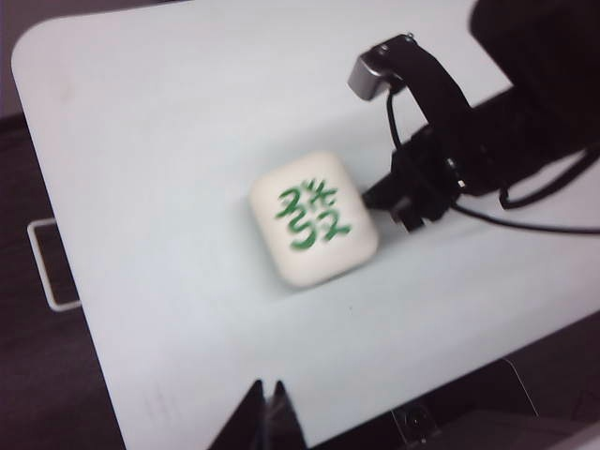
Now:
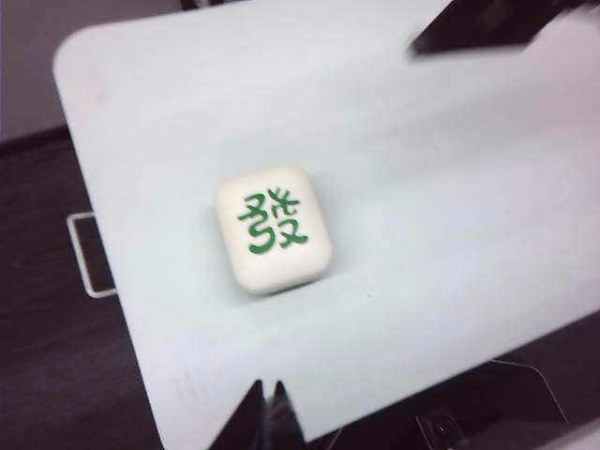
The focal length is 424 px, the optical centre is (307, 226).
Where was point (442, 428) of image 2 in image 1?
[416, 421]
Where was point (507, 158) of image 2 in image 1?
hidden
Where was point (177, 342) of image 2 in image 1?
[148, 361]
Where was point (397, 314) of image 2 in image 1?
[377, 328]
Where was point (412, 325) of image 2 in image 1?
[392, 340]
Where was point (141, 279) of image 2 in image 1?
[108, 294]
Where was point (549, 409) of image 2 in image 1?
[519, 400]
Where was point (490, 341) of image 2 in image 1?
[470, 355]
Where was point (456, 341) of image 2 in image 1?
[435, 356]
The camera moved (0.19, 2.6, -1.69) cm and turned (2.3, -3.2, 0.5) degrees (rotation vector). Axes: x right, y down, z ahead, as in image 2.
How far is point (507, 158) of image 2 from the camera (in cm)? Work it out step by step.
Same point in image 1: hidden, so can't triangulate
Depth by eye ~ 44.4 cm
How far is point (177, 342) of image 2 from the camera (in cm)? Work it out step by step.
Same point in image 1: (148, 361)
Lens distortion: small
With the camera's turn undone = (148, 361) rotated by (-2.3, 3.2, -0.5) degrees = (174, 378)
Parallax in y = 378 - 342 = 36 px
Pixels from centre = 378 - 226 = 152 px
Depth = (focal length * move down - pixels from centre * move ahead) / parallax = (424 * 2.6 - 152 * (-1.69)) / 36 = (1102.4 - (-256.88)) / 36 = 1359.28 / 36 = 37.8 cm
